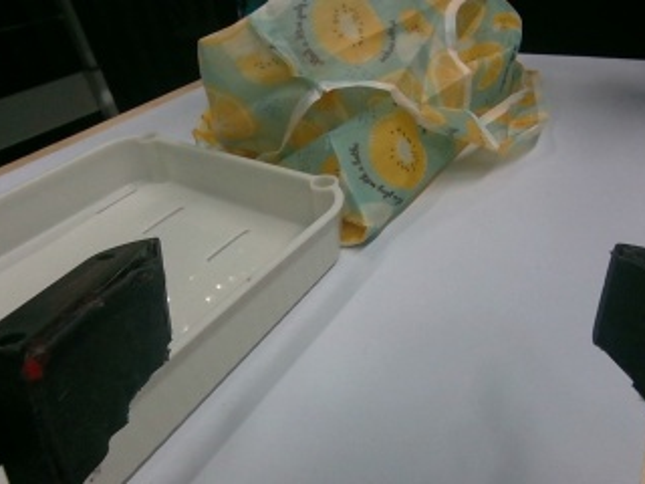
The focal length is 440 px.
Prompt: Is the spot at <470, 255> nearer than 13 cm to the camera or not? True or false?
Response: False.

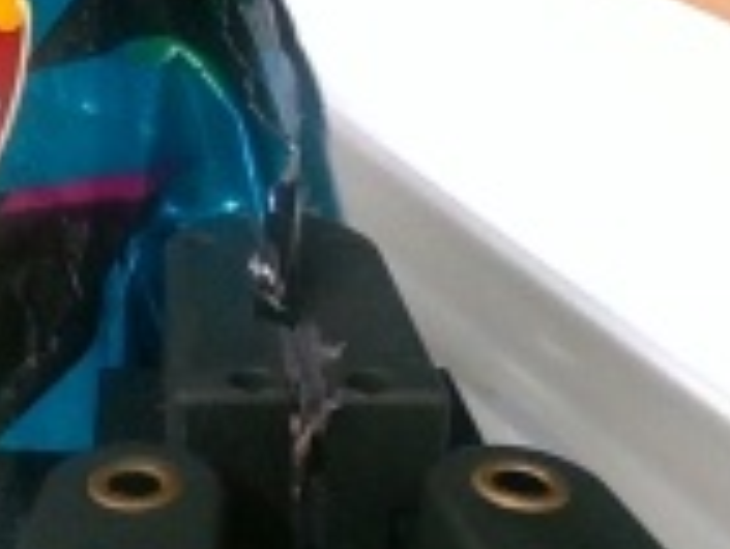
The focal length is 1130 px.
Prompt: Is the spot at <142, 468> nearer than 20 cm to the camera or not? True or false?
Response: True.

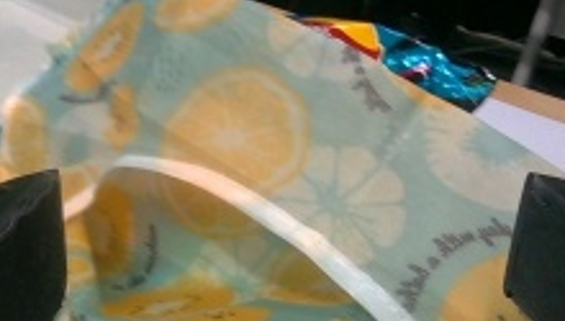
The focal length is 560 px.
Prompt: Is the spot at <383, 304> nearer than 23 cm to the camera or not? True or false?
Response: True.

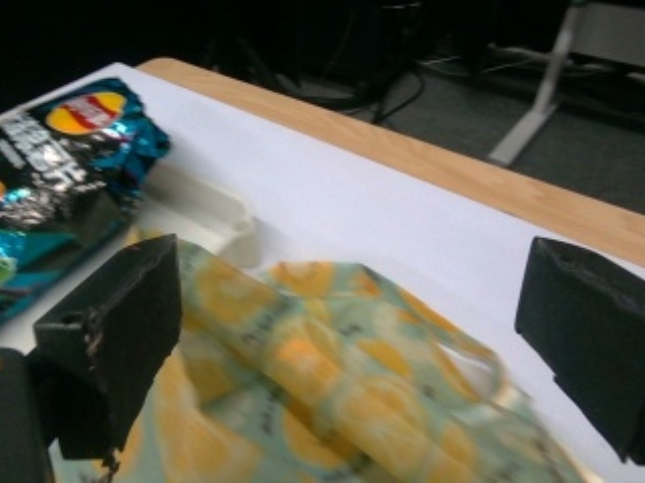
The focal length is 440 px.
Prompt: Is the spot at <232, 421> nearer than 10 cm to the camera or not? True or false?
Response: False.

